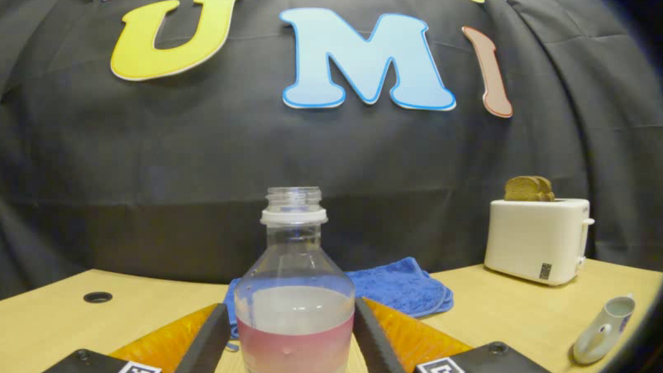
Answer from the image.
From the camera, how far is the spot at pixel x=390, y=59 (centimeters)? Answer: 51.9 cm
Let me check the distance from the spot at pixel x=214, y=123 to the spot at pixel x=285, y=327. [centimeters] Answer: 45.6 cm
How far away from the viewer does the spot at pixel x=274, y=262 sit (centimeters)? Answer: 12.3 cm
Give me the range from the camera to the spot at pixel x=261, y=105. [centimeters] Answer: 47.1 cm
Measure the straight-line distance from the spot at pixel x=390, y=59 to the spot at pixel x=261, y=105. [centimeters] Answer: 30.9 cm
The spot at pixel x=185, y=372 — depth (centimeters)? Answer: 6.2 cm
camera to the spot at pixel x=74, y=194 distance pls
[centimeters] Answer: 38.8 cm
